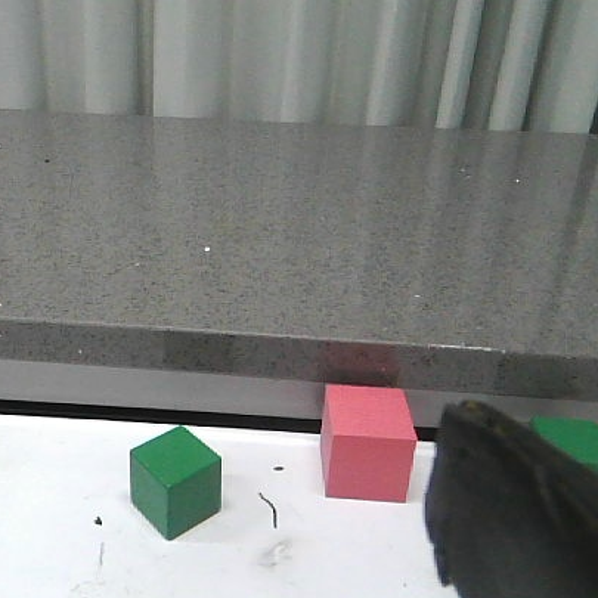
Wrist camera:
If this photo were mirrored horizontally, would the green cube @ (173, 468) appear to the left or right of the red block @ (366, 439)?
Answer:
right
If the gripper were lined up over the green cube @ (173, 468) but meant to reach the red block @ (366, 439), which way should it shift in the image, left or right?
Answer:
right
